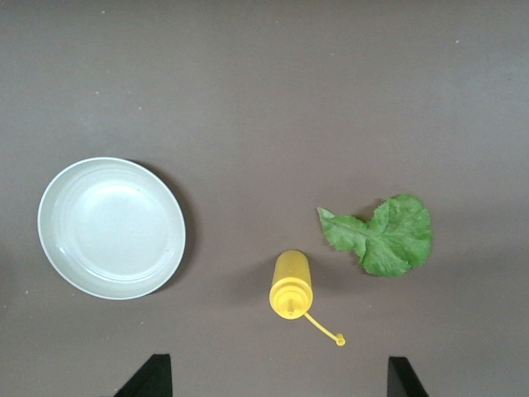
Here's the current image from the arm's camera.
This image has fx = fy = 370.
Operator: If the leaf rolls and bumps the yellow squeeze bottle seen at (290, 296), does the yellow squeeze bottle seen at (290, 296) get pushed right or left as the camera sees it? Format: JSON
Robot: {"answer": "left"}
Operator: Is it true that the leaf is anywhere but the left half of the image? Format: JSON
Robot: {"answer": "yes"}
